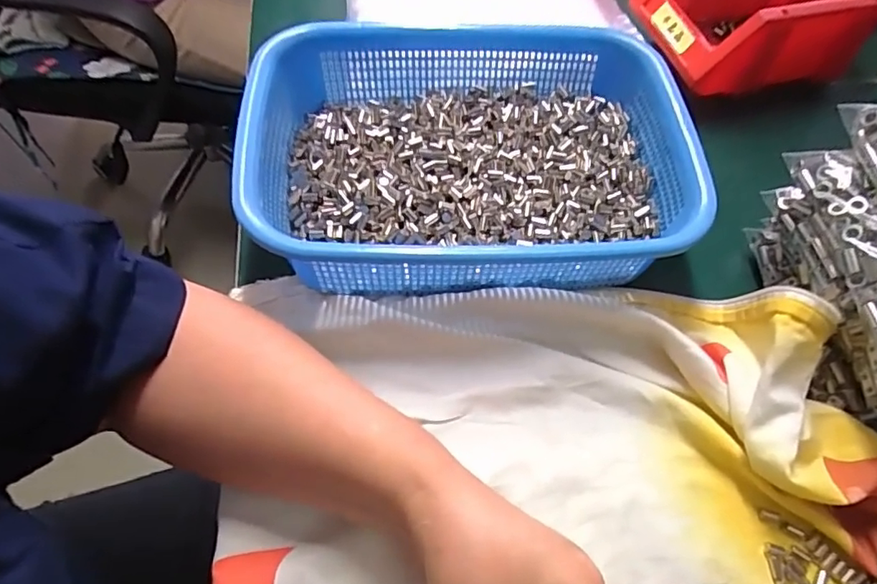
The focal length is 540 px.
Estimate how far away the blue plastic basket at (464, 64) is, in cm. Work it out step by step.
Opposite edges: (233, 158), (707, 158)
Physical size ≈ 32.0 cm
Size in the image = 707 - 233 = 474 px
Distance = focal length × physical size / size in the image = 540 × 32.0 / 474 = 36.5 cm
